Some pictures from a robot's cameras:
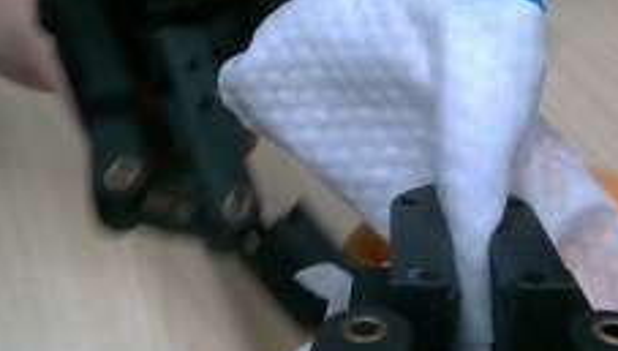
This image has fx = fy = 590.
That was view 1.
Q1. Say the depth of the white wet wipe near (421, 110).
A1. 9.6 centimeters

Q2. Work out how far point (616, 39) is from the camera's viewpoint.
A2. 37.0 centimeters

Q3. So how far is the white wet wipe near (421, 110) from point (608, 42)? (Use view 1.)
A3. 33.3 centimeters

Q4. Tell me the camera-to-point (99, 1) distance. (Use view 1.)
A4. 13.9 centimeters

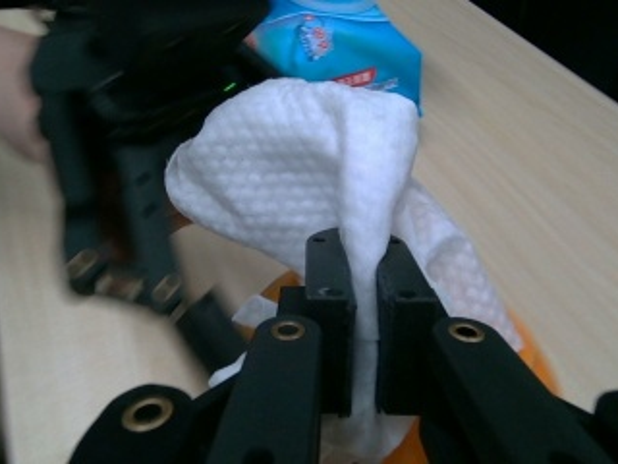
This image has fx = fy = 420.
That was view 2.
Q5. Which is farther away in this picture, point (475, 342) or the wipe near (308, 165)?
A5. The wipe near (308, 165)

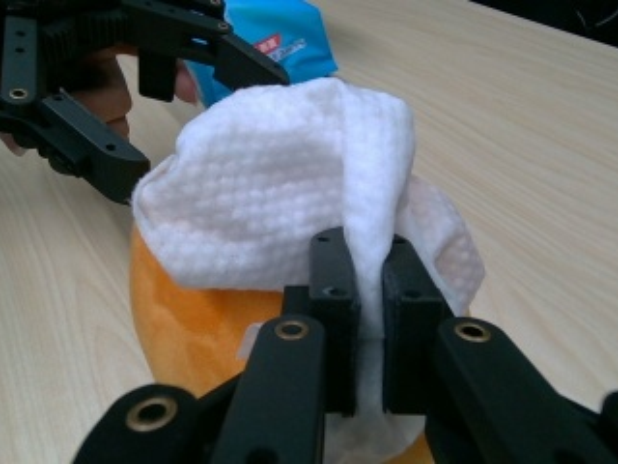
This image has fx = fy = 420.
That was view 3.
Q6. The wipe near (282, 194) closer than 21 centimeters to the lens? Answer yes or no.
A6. Yes

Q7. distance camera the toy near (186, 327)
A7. 11.5 centimeters

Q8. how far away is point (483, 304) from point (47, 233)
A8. 27.2 centimeters

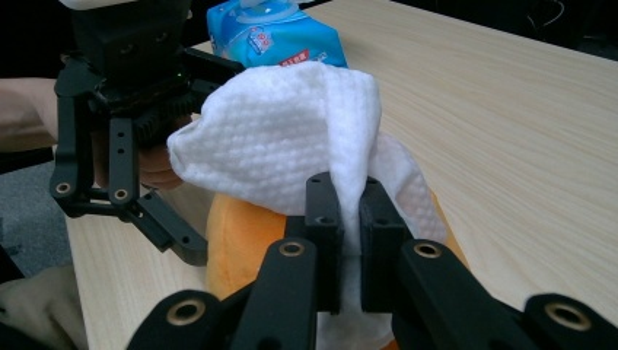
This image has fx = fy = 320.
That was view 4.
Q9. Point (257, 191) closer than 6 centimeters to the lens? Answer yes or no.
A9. No

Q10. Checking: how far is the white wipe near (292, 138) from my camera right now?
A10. 10.5 centimeters

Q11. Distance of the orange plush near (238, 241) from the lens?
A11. 11.6 centimeters

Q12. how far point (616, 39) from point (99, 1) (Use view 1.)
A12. 34.4 centimeters

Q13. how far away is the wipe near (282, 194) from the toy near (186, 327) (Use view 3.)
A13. 4.6 centimeters

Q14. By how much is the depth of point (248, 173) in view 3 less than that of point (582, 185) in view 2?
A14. 26.5 centimeters

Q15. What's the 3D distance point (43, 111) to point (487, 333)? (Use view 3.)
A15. 15.9 centimeters

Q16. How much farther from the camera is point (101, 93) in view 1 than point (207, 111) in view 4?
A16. 2.8 centimeters

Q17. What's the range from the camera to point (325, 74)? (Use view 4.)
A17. 10.6 centimeters

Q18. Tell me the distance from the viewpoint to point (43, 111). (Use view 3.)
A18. 14.9 centimeters

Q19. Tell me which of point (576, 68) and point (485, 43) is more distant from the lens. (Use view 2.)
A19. Point (576, 68)

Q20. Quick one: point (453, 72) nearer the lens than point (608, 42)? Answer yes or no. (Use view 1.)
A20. Yes

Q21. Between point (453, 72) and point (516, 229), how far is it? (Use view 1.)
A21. 2.6 centimeters

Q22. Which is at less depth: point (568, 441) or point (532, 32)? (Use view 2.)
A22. Point (568, 441)

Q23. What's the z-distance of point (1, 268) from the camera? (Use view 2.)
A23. 23.8 centimeters

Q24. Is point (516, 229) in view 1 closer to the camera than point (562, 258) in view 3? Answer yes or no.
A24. Yes

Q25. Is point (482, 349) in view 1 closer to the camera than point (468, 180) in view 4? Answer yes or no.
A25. Yes

